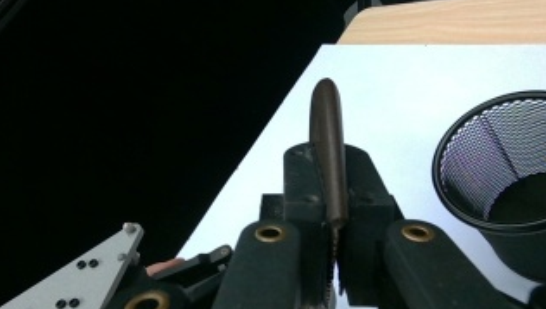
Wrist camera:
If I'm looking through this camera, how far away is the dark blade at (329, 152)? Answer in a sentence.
The dark blade at (329, 152) is at a depth of 9.0 cm.
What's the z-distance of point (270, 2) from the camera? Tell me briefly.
Point (270, 2) lies at roughly 134.3 cm from the camera.
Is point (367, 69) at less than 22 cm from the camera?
No.
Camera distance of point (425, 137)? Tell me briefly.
Along the camera's viewing axis, point (425, 137) is 36.9 cm out.
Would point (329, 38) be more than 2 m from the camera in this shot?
No.
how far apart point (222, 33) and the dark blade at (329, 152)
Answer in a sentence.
In the real scene, point (222, 33) and the dark blade at (329, 152) are separated by 124.7 cm, point to point.
